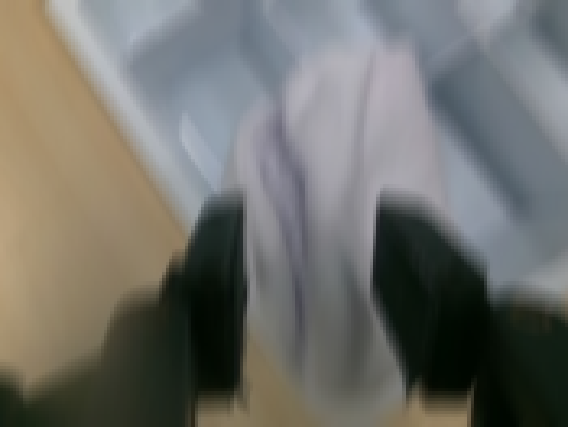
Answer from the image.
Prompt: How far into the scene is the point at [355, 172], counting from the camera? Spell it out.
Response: fourteen centimetres

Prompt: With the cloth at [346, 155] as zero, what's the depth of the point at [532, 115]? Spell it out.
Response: three centimetres

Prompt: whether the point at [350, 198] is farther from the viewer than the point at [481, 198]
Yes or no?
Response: no

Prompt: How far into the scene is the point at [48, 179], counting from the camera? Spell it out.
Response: twenty-three centimetres

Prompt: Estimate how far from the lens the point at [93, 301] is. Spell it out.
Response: twenty-three centimetres

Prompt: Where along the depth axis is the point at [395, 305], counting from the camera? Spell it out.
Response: nine centimetres

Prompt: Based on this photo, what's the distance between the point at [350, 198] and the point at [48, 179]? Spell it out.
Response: seventeen centimetres

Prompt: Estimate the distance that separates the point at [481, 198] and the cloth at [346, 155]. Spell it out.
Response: eleven centimetres

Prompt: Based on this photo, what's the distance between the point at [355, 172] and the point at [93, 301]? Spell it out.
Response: sixteen centimetres

